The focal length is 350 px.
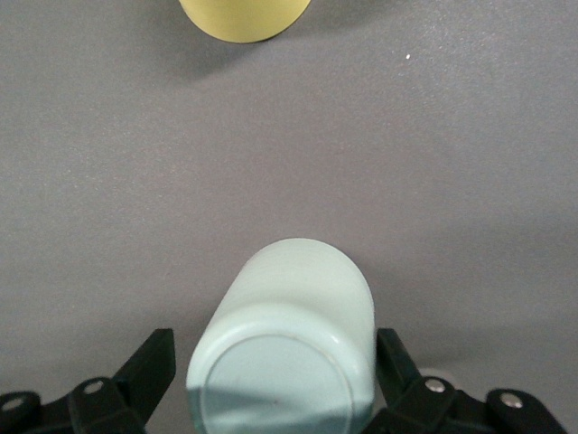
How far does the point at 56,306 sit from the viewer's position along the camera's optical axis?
19.4 cm

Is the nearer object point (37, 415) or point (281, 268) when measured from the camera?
point (37, 415)

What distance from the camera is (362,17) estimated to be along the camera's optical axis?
0.171 metres

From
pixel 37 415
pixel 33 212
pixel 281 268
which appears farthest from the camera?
pixel 33 212

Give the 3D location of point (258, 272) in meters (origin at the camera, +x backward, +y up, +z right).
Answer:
(-0.145, -0.022, -0.013)

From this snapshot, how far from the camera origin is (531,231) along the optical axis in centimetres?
17.1

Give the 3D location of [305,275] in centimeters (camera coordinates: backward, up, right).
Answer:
(-13.7, -2.2, 0.6)

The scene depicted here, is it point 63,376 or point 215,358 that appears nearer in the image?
point 215,358

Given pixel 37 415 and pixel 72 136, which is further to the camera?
pixel 72 136

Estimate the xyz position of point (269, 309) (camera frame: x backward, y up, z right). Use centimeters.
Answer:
(-11.1, -2.9, -0.7)

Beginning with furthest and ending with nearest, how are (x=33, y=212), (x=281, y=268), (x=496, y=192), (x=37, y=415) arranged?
(x=33, y=212) > (x=496, y=192) > (x=281, y=268) > (x=37, y=415)

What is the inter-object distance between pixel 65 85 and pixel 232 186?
0.106 m

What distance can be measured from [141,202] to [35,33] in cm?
10.7

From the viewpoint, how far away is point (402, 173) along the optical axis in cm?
17.4

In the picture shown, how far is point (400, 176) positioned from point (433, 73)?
0.052 metres

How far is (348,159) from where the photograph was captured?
176mm

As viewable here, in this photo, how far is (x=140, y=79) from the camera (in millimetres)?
182

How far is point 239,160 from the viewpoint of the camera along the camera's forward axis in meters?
0.181

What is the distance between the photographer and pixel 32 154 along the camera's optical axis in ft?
0.623

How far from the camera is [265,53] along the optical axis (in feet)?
0.578

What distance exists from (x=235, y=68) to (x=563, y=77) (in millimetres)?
159

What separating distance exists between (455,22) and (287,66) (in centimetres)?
8.4

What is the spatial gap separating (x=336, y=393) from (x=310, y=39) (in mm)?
158
